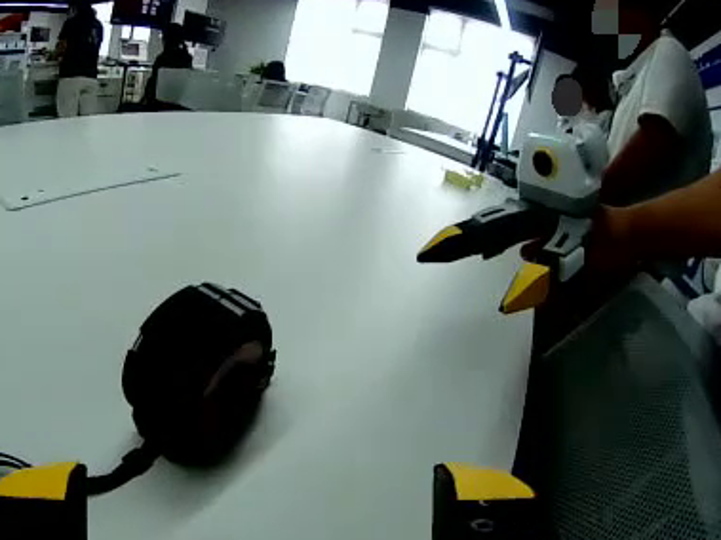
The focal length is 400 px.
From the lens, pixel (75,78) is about 2.05 metres away.
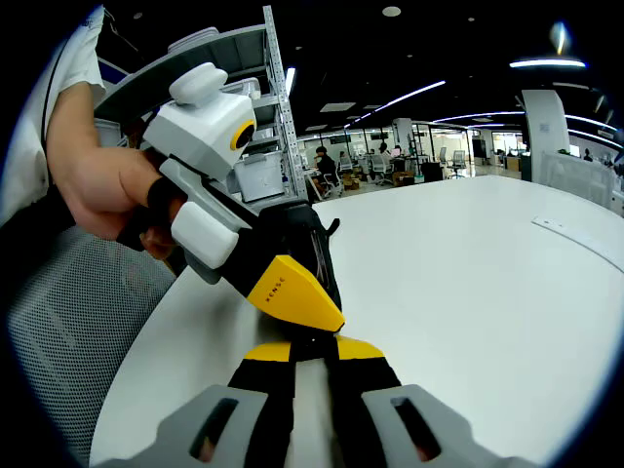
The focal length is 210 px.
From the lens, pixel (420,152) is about 4.78 metres away.
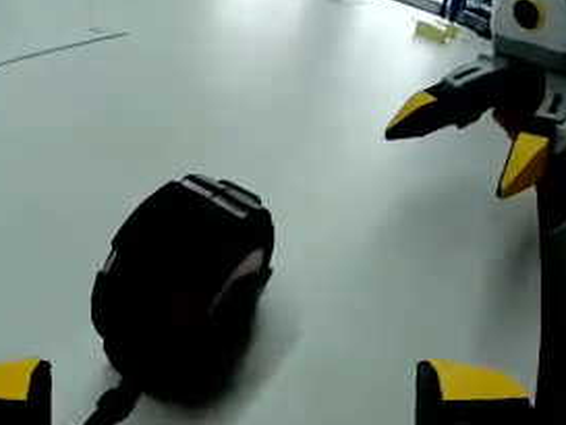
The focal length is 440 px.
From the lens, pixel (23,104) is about 0.34 metres away.
